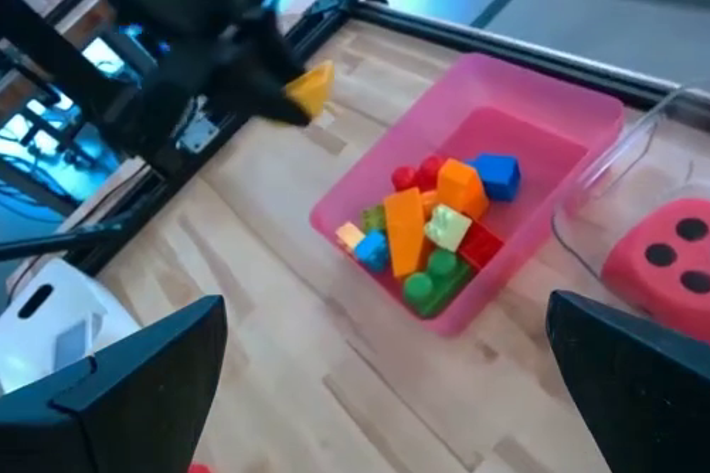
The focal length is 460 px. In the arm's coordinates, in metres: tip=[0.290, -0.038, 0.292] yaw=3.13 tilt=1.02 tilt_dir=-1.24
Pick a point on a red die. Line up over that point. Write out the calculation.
Red die: pixel (699, 266)
Spot straight below the gripper: (565, 466)
Gap right in the picture ~ 0.111 m
Gap up in the picture ~ 0.100 m
Picture right, in the arm's axes = (cos(yaw), sin(yaw)) = (cos(3.13), sin(3.13)) = (-1.000, 0.012)
Picture up, in the arm's axes = (-sin(yaw), cos(yaw)) = (-0.012, -1.000)
Move = gap right * picture right + gap up * picture up = 0.111 * (-1.000, 0.012) + 0.100 * (-0.012, -1.000) = (-0.112, -0.099) m
Target = tip + move = (0.290, -0.038) + (-0.112, -0.099) = (0.178, -0.137) m
Length of the move = sqrt((-0.112)**2 + (-0.099)**2) = 0.149 m
Already lined up (within 0.02 m)? 0.149 >= 0.02, so no
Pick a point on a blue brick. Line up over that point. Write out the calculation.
Blue brick: pixel (496, 167)
Spot straight below the gripper: (565, 466)
Gap right in the picture ~ 0.000 m
Gap up in the picture ~ 0.257 m
Picture right, in the arm's axes = (cos(yaw), sin(yaw)) = (cos(3.13), sin(3.13)) = (-1.000, 0.012)
Picture up, in the arm's axes = (-sin(yaw), cos(yaw)) = (-0.012, -1.000)
Move = gap right * picture right + gap up * picture up = 0.000 * (-1.000, 0.012) + 0.257 * (-0.012, -1.000) = (-0.003, -0.257) m
Target = tip + move = (0.290, -0.038) + (-0.003, -0.257) = (0.287, -0.295) m
Length of the move = sqrt((-0.003)**2 + (-0.257)**2) = 0.257 m
Already lined up (within 0.02 m)? 0.257 >= 0.02, so no
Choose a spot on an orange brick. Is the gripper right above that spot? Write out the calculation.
Orange brick: pixel (459, 189)
Spot straight below the gripper: (565, 466)
Gap right in the picture ~ -0.033 m
Gap up in the picture ~ 0.223 m
Picture right, in the arm's axes = (cos(yaw), sin(yaw)) = (cos(3.13), sin(3.13)) = (-1.000, 0.012)
Picture up, in the arm's axes = (-sin(yaw), cos(yaw)) = (-0.012, -1.000)
Move = gap right * picture right + gap up * picture up = -0.033 * (-1.000, 0.012) + 0.223 * (-0.012, -1.000) = (0.030, -0.223) m
Target = tip + move = (0.290, -0.038) + (0.030, -0.223) = (0.320, -0.261) m
Length of the move = sqrt(0.030**2 + (-0.223)**2) = 0.225 m
Lined up (within 0.02 m)? 0.225 >= 0.02, so no
